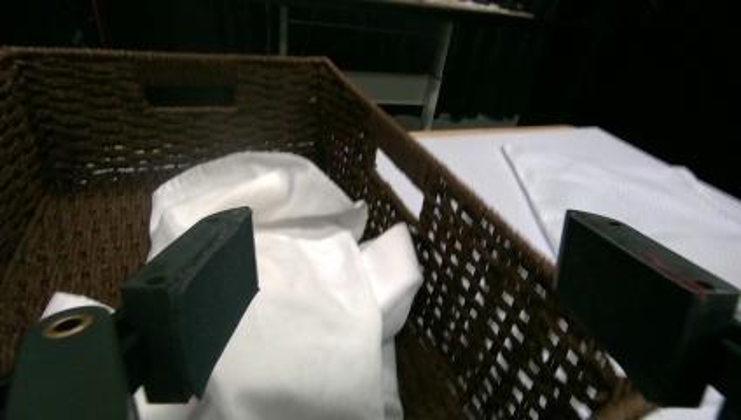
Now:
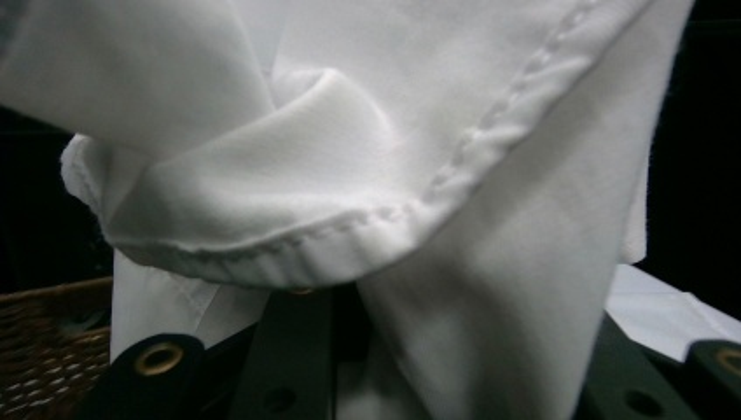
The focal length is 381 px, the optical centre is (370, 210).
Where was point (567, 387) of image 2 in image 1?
out of view
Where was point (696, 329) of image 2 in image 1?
[685, 192]
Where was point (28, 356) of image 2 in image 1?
[119, 120]
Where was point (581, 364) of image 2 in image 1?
out of view
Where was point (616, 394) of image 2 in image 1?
on the gripper
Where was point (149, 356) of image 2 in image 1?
on the gripper
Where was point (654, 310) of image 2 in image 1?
[652, 178]
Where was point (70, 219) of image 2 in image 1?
hidden
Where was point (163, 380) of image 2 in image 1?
on the gripper
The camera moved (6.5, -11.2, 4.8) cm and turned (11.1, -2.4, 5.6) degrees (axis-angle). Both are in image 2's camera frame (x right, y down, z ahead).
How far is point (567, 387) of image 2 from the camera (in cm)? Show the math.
Same point in image 1: out of view, so can't triangulate
Depth by eye ~ 5.7 cm
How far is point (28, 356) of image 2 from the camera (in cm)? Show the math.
Same point in image 1: (119, 120)
Lens distortion: small
With the camera's turn undone = (119, 120) rotated by (-11.1, 2.4, -5.6) degrees = (142, 219)
Shift in y = 219 - 356 = -137 px
Pixels from centre = 219 - 210 = 9 px
Depth = (focal length * move down - pixels from centre * move ahead) / shift = (381 * (-11.2) - 9 * 4.8) / (-137) = (-4267.2 - 43.2) / (-137) = -4310.4 / (-137) = 31.5 cm
